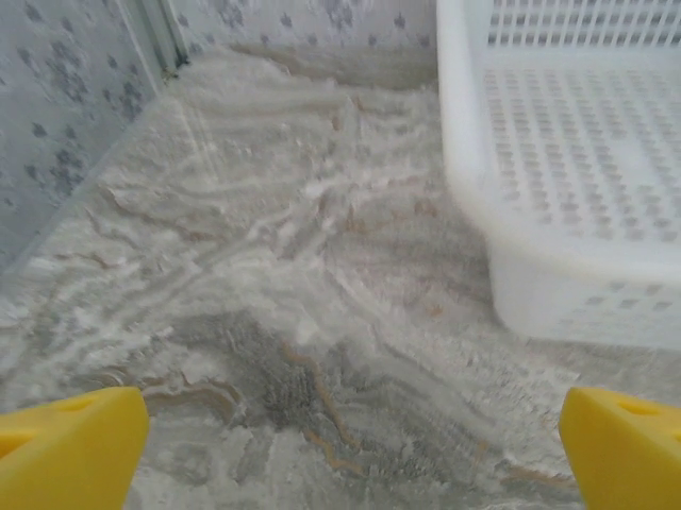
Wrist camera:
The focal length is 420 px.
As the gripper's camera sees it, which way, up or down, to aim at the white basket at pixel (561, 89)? up
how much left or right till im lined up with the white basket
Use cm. right by 16.5
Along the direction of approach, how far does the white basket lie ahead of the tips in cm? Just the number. 28.4
